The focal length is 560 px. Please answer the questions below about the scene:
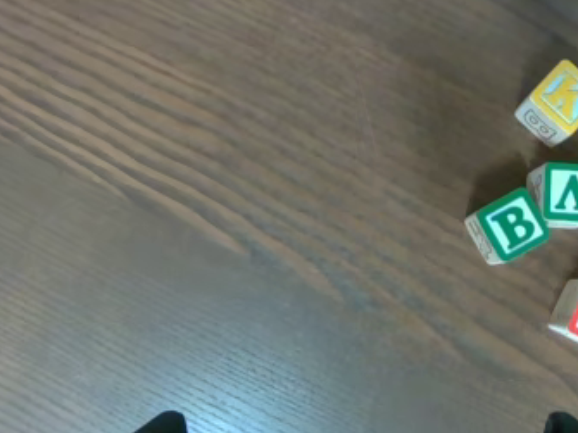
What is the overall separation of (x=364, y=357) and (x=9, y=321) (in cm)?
20.0

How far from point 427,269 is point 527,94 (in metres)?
0.118

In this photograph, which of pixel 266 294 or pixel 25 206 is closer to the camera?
pixel 266 294

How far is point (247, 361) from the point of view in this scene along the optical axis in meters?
0.313

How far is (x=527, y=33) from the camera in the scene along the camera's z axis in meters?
0.318

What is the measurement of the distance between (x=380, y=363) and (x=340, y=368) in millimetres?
22

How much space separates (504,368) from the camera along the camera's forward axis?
0.296 m

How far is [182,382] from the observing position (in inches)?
12.44

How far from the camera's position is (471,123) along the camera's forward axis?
31.5cm

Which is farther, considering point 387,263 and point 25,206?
point 25,206

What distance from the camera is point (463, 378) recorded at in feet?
0.979

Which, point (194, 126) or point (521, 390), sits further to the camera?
point (194, 126)

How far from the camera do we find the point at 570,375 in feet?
0.957

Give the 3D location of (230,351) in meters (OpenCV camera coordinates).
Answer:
(-0.032, 0.075, 0.315)

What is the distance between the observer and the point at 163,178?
1.088 feet

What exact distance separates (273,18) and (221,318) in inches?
6.92

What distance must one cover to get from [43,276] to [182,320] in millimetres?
82

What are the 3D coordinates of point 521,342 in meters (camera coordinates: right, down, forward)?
(0.130, 0.070, 0.297)

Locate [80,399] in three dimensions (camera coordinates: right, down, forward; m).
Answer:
(-0.115, 0.102, 0.321)

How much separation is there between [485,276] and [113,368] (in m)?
0.215

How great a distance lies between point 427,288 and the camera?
30.7 centimetres
